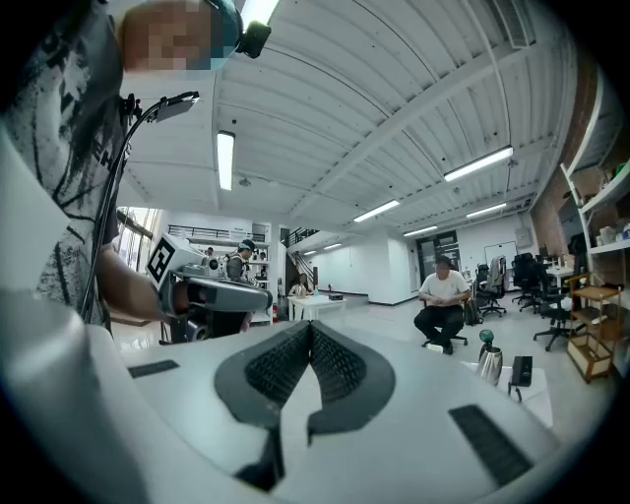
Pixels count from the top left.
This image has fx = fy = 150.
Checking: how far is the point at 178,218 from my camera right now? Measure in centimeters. 559 cm.
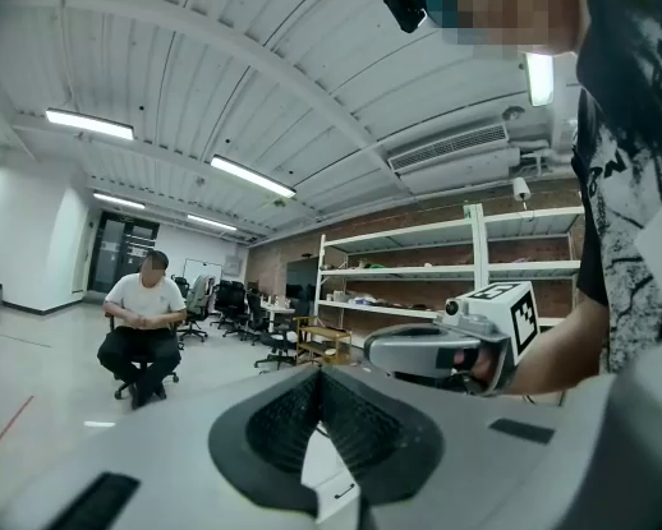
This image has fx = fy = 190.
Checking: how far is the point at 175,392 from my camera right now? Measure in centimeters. 125 cm.
